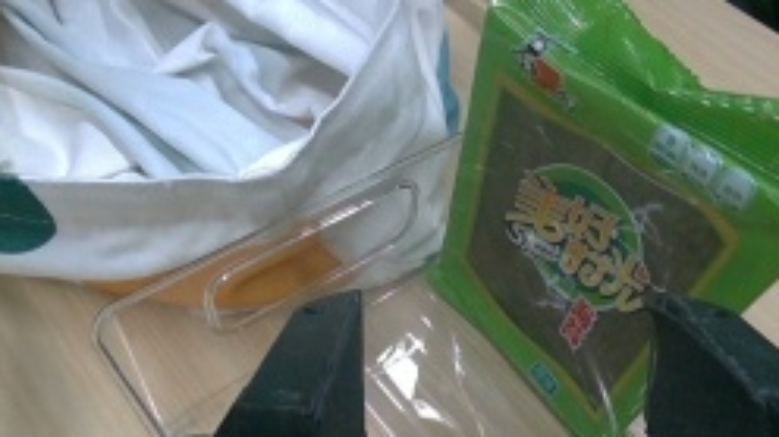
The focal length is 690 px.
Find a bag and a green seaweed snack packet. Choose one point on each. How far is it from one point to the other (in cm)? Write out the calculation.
Bag: pixel (86, 95), depth: about 31.3 cm
Green seaweed snack packet: pixel (645, 183), depth: about 18.4 cm
Gap across the image: about 22.8 cm
Depth gap = 31.3 - 18.4 = 12.9 cm
Total distance = sqrt(gap across the image^2 + depth gap^2) = sqrt(22.8^2 + 12.9^2) = 26.2 cm
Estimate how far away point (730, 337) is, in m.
0.09
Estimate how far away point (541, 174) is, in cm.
21.5
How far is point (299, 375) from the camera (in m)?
0.08
